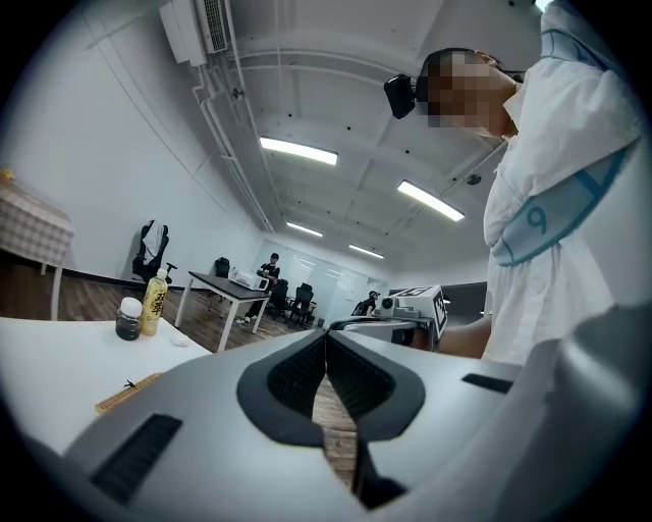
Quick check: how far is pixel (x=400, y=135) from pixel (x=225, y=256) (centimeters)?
Approx. 462.1 centimeters
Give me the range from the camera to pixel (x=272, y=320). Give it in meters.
Approx. 3.409 meters
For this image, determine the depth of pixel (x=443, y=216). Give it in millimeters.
Approx. 3037 millimeters
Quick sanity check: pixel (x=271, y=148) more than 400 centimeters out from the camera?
No
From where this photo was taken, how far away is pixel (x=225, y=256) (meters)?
Approx. 3.685 meters
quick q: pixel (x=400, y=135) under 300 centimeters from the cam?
Yes
